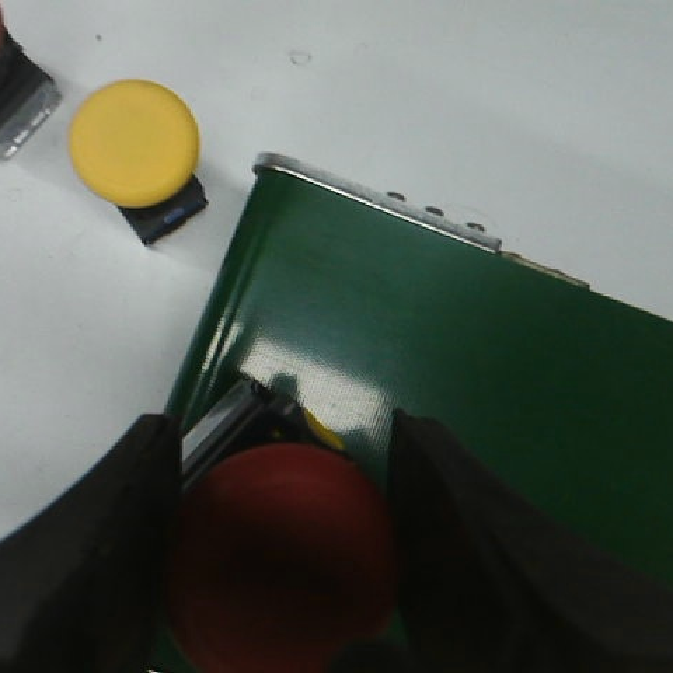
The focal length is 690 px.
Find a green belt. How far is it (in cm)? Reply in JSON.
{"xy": [511, 393], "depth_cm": 21.4}
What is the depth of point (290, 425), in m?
0.15
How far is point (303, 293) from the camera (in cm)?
20.9
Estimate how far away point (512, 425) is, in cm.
21.4
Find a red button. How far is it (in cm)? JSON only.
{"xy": [282, 561], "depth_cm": 10.7}
